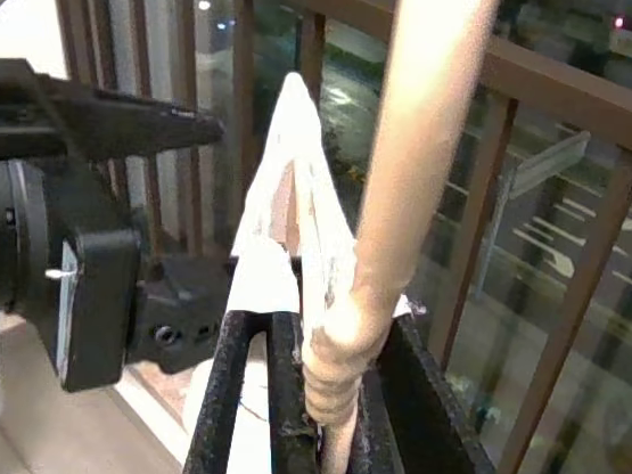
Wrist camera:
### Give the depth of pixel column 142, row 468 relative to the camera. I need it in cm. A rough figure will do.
150cm

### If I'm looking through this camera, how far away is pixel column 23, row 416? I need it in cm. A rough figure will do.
161cm

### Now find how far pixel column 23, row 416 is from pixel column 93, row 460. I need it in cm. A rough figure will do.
22cm

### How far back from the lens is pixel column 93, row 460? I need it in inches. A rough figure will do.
60in

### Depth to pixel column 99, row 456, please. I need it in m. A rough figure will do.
1.53m

